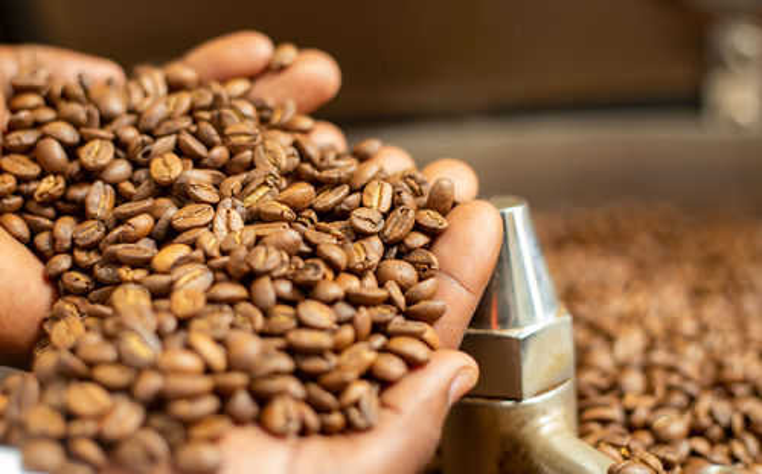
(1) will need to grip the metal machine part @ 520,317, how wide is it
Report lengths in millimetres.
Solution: 26 mm
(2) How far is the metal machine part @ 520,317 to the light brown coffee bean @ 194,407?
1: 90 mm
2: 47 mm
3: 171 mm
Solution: 1
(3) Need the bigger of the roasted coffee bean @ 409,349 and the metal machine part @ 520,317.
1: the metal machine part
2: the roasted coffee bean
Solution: 1
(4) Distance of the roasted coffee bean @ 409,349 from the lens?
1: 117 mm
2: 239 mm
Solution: 2
